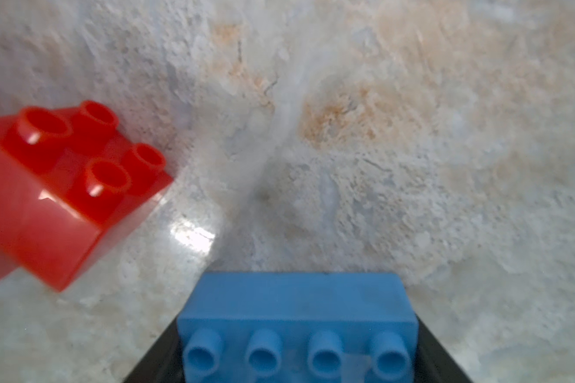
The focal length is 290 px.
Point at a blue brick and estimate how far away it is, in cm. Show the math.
Pixel: (295, 342)
Endpoints: (184, 345), (415, 345)
Apparent span = 415 - 184 = 231 px
Actual span ≈ 5.9 cm
Distance from the camera = focal length · actual span / apparent span = 290 · 5.9 / 231 = 7.4 cm
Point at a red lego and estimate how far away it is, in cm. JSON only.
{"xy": [44, 179], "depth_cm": 5.9}
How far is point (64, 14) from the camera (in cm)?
8.1
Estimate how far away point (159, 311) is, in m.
0.103
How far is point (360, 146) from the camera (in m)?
0.086
